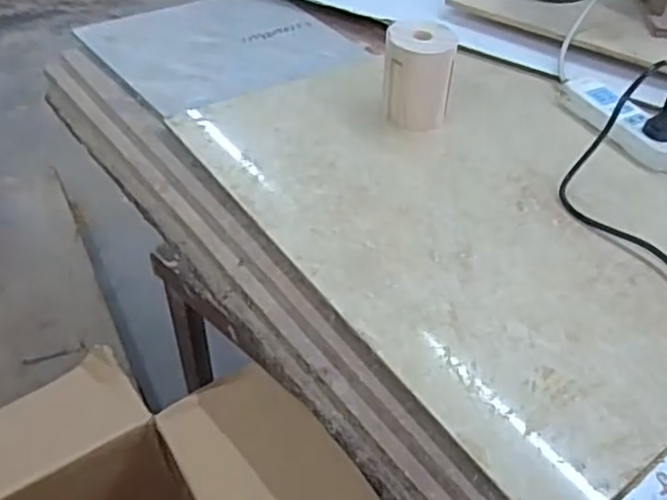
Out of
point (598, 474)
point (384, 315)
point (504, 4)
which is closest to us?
point (598, 474)

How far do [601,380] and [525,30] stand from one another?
0.561m

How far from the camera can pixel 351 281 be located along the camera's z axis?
596 millimetres

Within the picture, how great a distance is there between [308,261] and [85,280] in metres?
0.909

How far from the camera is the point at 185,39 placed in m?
0.914

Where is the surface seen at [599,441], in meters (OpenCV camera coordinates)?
(0.204, 0.146, 0.477)

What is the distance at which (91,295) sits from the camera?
4.517ft

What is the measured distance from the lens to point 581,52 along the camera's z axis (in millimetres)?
835

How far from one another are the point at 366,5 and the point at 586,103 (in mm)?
368

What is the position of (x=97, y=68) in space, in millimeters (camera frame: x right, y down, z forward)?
(-281, -223, 868)

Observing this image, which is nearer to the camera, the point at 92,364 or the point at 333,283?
the point at 333,283

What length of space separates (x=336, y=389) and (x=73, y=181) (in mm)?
1227

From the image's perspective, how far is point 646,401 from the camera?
1.639 feet

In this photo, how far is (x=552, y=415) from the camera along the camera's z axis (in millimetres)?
493

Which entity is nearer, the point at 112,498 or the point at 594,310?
the point at 594,310

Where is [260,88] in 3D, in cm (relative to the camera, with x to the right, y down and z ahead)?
(-8.1, -19.6, 82.5)

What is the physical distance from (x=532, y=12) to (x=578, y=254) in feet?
1.489

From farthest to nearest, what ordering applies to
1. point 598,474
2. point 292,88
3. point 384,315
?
point 292,88 → point 384,315 → point 598,474

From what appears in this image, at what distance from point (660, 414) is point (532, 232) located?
21.7 cm

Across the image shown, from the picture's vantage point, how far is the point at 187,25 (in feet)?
3.099

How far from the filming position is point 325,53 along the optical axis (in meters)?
0.889

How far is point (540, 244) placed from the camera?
62.6 cm

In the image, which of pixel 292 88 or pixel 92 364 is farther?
pixel 292 88
